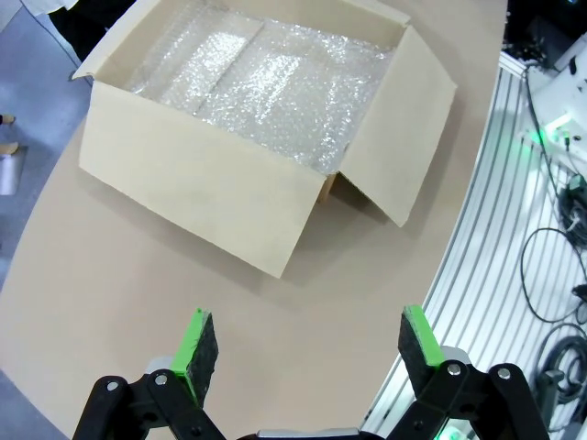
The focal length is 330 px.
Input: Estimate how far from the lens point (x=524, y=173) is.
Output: 58.3 centimetres
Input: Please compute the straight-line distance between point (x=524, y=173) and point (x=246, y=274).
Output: 60.2 centimetres
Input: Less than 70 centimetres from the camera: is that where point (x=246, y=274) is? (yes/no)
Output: Yes
